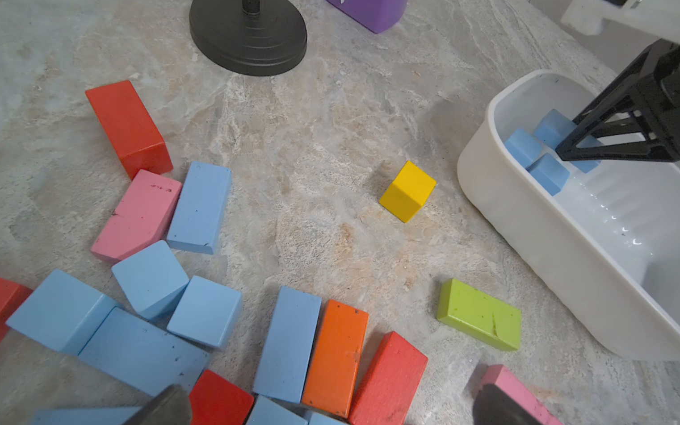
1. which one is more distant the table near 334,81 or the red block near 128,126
table
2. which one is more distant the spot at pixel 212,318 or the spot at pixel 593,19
spot at pixel 593,19
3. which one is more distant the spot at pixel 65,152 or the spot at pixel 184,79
spot at pixel 184,79
